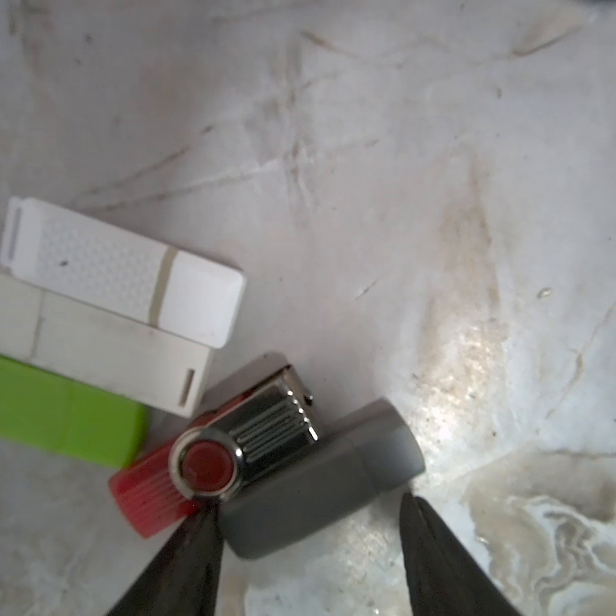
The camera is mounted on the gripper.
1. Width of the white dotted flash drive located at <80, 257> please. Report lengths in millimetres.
16 millimetres
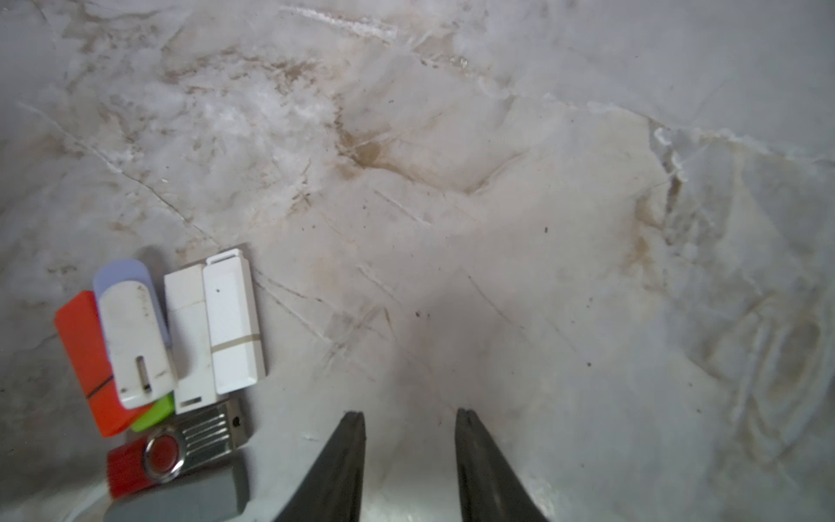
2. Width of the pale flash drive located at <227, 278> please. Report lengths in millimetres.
20 millimetres
